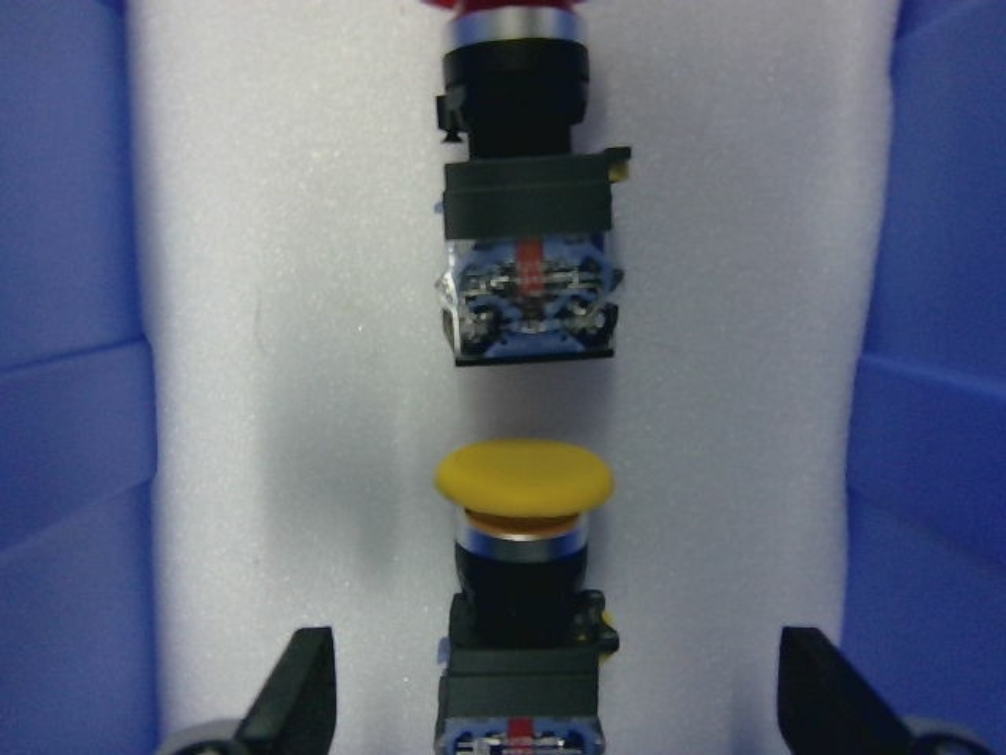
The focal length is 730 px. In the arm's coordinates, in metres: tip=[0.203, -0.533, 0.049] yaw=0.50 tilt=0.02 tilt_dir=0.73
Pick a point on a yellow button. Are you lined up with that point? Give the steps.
Yellow button: pixel (511, 475)
Spot straight below the gripper: (563, 642)
Offset right in the picture ≈ -0.010 m
Offset up in the picture ≈ 0.038 m
Picture right, in the arm's axes = (cos(yaw), sin(yaw)) = (cos(0.50), sin(0.50)) = (0.878, 0.479)
Picture up, in the arm's axes = (-sin(yaw), cos(yaw)) = (-0.479, 0.878)
Move = offset right × picture right + offset up × picture up = -0.010 × (0.878, 0.479) + 0.038 × (-0.479, 0.878) = (-0.027, 0.029) m
Goal = tip + move = (0.203, -0.533) + (-0.027, 0.029) = (0.176, -0.504) m
Length of the move = √((-0.027)² + 0.029²) = 0.040 m
Lined up (within 0.02 m)? 0.040 ≥ 0.02, so no
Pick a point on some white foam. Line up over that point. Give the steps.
White foam: pixel (316, 400)
Spot straight below the gripper: (563, 642)
Offset right in the picture ≈ -0.056 m
Offset up in the picture ≈ 0.051 m
Picture right, in the arm's axes = (cos(yaw), sin(yaw)) = (cos(0.50), sin(0.50)) = (0.878, 0.479)
Picture up, in the arm's axes = (-sin(yaw), cos(yaw)) = (-0.479, 0.878)
Move = offset right × picture right + offset up × picture up = -0.056 × (0.878, 0.479) + 0.051 × (-0.479, 0.878) = (-0.074, 0.018) m
Goal = tip + move = (0.203, -0.533) + (-0.074, 0.018) = (0.129, -0.515) m
Length of the move = √((-0.074)² + 0.018²) = 0.076 m
Lined up to begin with (within 0.02 m)? 0.076 ≥ 0.02, so no
